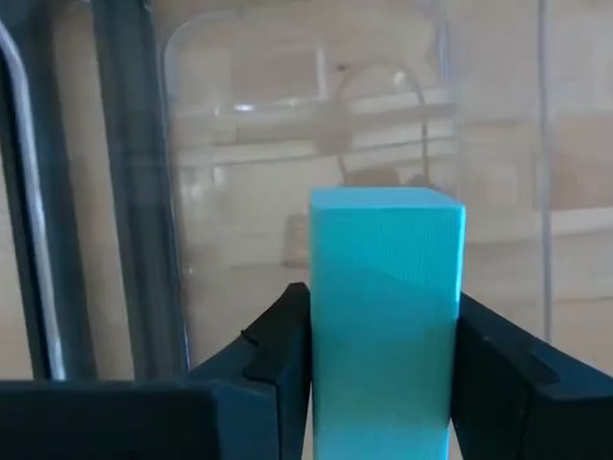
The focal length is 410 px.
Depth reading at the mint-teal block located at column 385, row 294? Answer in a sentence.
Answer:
The mint-teal block located at column 385, row 294 has a depth from the camera of 8.2 cm.
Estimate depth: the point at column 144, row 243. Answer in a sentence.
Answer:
The distance from the camera to the point at column 144, row 243 is 21.5 cm.
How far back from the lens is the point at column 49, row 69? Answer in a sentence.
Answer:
By my estimate, the point at column 49, row 69 is 22.4 cm from the camera.
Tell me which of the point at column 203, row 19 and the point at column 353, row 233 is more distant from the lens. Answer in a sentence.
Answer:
Between the point at column 203, row 19 and the point at column 353, row 233, the one lying at greater depth is the point at column 203, row 19.
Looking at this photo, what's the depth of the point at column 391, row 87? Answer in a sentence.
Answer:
The point at column 391, row 87 appears at a camera distance of 20.9 cm.
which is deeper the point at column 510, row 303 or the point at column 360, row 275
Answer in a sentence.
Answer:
Of the point at column 510, row 303 and the point at column 360, row 275, the one farther from the camera is the point at column 510, row 303.
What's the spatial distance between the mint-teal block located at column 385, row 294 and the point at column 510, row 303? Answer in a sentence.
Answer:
The real-world distance between the mint-teal block located at column 385, row 294 and the point at column 510, row 303 is approximately 15.4 cm.
